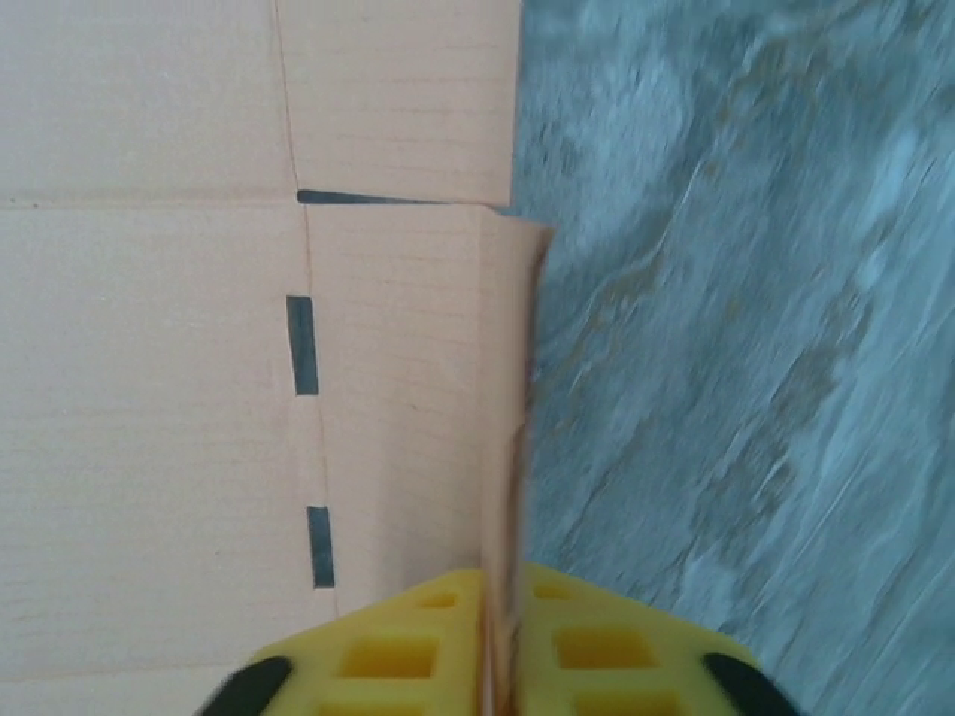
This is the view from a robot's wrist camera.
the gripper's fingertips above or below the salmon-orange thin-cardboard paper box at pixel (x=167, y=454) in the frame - below
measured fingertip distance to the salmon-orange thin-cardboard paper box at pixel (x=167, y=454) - 9 cm
